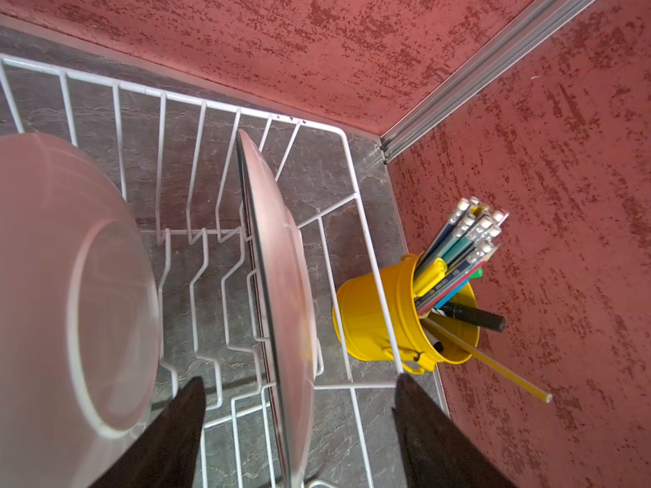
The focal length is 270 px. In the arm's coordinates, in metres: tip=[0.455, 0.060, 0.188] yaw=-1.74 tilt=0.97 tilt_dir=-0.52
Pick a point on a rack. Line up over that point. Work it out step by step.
Rack: at (223, 414)
Where the gripper would land: (293, 393)
Error right in the picture: about 0.022 m (measured parallel to the ground, though from here the point appears left of the landing spot)
Error up in the picture: about -0.026 m
Picture right, in the arm's axes = (cos(yaw), sin(yaw)) = (cos(-1.74), sin(-1.74)) = (-0.168, -0.986)
Picture up, in the arm's axes = (-sin(yaw), cos(yaw)) = (0.986, -0.168)
Move = error right * picture right + error up * picture up = 0.022 * (-0.168, -0.986) + (-0.026) * (0.986, -0.168) = (-0.029, -0.017) m
Goal = tip + move = (0.455, 0.060) + (-0.029, -0.017) = (0.426, 0.043) m
Length of the move = sqrt((-0.029)^2 + (-0.017)^2) = 0.034 m
Lined up already (within 0.02 m)? 0.034 >= 0.02, so no
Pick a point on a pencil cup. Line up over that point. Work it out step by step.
Pencil cup: at (364, 329)
Where the gripper would land: (293, 393)
Error right in the picture: about 0.144 m
Error up in the picture: about 0.041 m
Picture right, in the arm's axes = (cos(yaw), sin(yaw)) = (cos(-1.74), sin(-1.74)) = (-0.168, -0.986)
Picture up, in the arm's axes = (-sin(yaw), cos(yaw)) = (0.986, -0.168)
Move = error right * picture right + error up * picture up = 0.144 * (-0.168, -0.986) + 0.041 * (0.986, -0.168) = (0.016, -0.149) m
Goal = tip + move = (0.455, 0.060) + (0.016, -0.149) = (0.471, -0.089) m
Length of the move = sqrt(0.016^2 + (-0.149)^2) = 0.150 m
Lined up already (within 0.02 m)? 0.150 >= 0.02, so no
